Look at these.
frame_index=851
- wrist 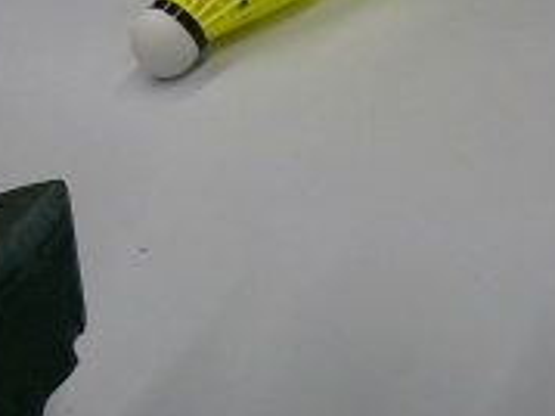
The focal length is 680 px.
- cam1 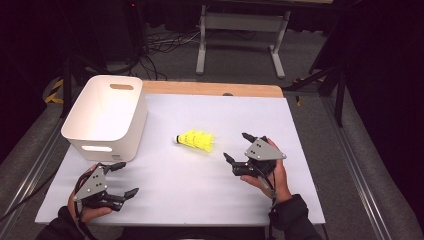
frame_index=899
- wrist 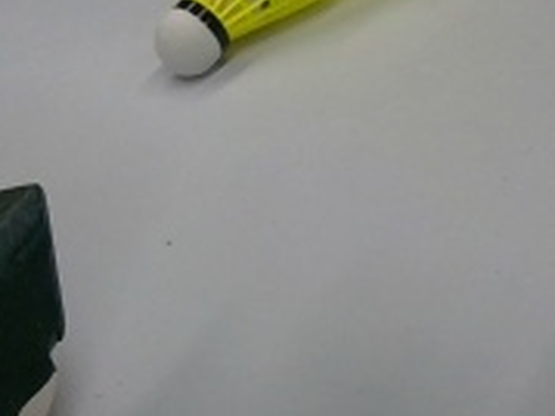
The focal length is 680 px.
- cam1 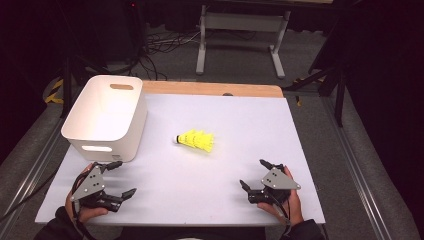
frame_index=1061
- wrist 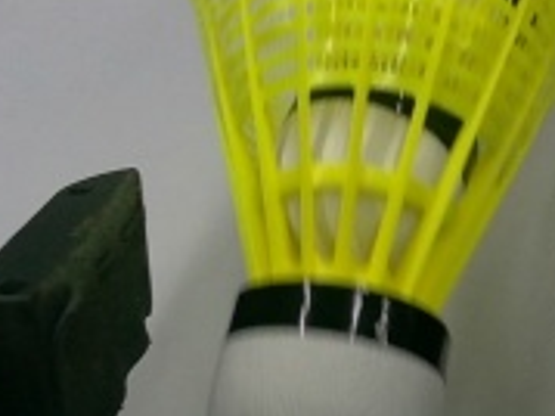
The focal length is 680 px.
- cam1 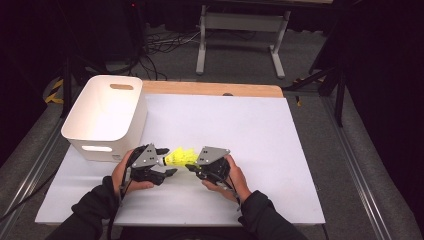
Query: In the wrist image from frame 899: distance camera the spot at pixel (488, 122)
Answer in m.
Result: 0.226
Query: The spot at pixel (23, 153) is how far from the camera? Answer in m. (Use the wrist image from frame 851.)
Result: 0.265
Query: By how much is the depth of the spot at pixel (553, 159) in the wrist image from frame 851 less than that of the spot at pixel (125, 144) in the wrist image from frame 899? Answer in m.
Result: 0.062
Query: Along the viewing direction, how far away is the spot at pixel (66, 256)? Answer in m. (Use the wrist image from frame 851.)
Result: 0.096
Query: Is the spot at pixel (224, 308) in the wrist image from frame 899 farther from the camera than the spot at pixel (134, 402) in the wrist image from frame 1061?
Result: yes
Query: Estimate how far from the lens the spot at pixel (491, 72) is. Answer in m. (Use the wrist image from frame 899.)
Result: 0.248
